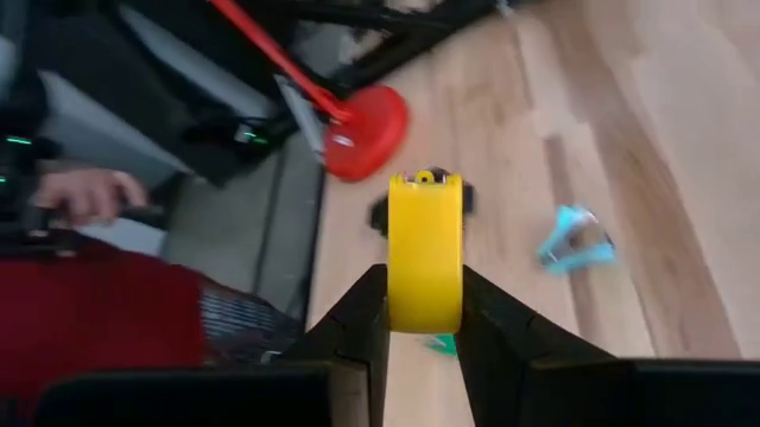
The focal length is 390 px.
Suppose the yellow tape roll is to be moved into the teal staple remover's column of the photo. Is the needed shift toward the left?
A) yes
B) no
B) no
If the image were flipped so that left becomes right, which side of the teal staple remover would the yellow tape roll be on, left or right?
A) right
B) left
A) right
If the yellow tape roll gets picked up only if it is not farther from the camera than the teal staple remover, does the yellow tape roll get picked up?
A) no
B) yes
B) yes
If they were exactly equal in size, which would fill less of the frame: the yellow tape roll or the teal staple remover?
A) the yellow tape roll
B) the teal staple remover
B) the teal staple remover
